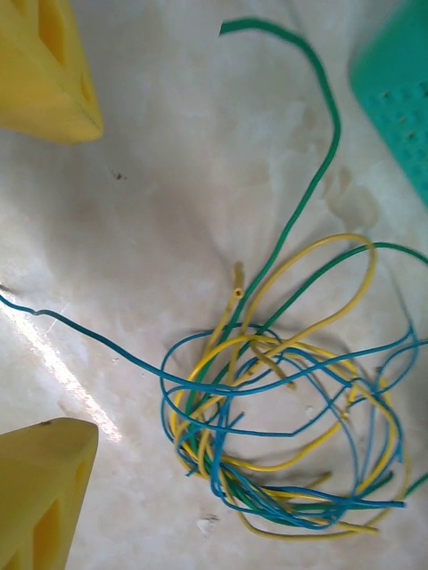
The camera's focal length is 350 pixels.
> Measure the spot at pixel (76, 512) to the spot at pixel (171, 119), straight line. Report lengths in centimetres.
15 cm.
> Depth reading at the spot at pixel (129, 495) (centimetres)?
20 cm.
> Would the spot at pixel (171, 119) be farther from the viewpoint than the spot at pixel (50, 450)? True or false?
True.
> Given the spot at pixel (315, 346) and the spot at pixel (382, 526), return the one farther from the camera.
The spot at pixel (382, 526).
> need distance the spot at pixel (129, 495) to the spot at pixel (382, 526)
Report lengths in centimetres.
19 cm.
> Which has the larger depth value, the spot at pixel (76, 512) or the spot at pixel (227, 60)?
The spot at pixel (227, 60).
